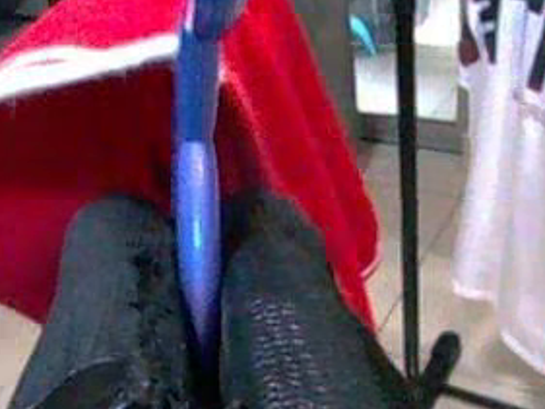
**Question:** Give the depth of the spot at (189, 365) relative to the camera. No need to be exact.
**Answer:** About 0.07 m.

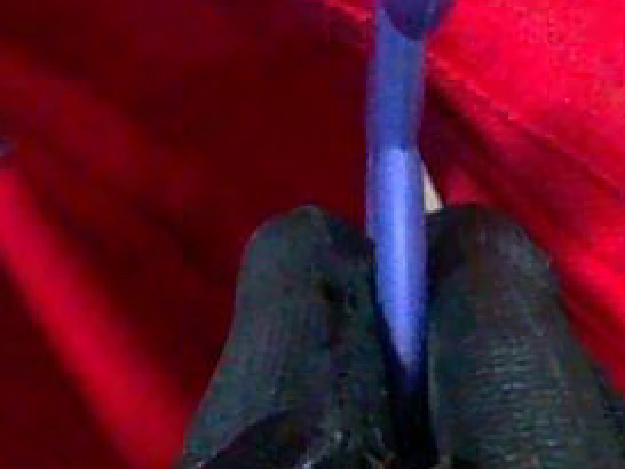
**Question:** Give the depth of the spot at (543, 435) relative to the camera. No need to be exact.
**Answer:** About 0.06 m.

